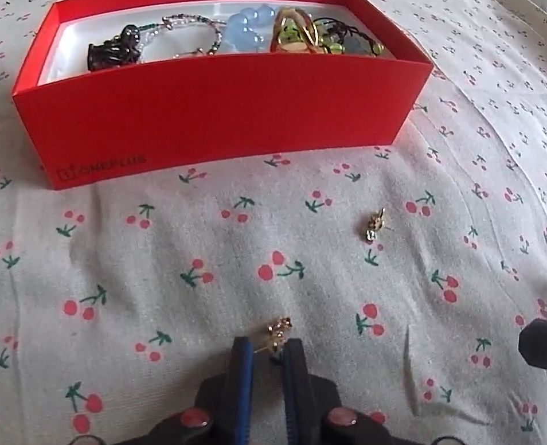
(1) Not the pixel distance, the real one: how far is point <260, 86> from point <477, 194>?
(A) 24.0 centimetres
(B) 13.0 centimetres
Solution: B
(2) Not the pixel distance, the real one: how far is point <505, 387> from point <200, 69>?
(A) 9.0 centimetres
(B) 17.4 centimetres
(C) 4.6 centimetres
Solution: B
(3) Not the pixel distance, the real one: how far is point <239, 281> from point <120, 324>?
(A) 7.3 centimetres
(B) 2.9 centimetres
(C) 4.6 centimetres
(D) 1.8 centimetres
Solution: C
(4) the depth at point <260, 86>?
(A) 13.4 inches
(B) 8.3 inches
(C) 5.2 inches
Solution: C
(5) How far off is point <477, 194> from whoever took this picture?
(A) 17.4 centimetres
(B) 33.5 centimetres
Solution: A
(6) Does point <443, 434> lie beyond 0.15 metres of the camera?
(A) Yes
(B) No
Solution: B
